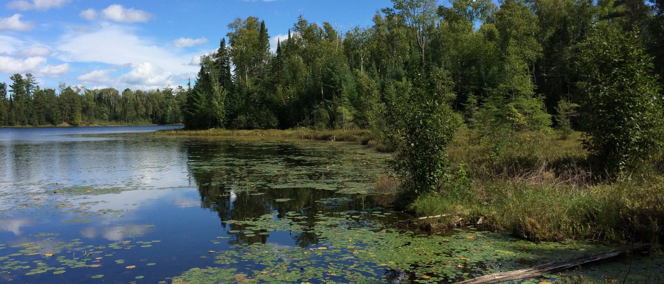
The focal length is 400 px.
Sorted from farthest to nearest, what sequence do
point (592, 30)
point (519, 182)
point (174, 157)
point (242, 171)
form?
point (174, 157) → point (242, 171) → point (592, 30) → point (519, 182)

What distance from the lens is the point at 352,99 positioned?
5322cm

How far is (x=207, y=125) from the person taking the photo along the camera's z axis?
229ft

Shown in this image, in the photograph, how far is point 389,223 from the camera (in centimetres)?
977

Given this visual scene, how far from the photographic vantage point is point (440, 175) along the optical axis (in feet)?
34.0

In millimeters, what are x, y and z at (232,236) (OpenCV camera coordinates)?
(-2152, 2050, 8750)

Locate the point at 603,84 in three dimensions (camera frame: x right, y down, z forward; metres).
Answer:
(7.29, -1.54, 10.86)

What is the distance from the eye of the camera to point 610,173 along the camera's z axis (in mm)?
10359

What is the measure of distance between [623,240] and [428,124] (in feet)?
15.1

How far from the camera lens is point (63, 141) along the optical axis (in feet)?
150

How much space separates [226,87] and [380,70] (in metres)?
28.8

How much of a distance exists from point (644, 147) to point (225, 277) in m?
10.3

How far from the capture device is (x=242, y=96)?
68.2m

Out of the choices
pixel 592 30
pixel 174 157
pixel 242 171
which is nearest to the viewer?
pixel 592 30

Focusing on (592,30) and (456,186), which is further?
(592,30)

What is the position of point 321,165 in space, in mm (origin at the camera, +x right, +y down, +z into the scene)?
(-576, 1221, 21438)

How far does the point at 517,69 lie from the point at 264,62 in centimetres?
4970

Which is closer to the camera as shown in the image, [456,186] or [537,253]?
[537,253]

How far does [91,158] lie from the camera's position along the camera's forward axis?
26.4m

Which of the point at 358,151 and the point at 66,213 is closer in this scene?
the point at 66,213

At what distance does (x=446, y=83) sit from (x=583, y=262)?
23.2 feet

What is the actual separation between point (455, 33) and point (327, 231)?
5085 centimetres

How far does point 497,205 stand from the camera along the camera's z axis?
961cm
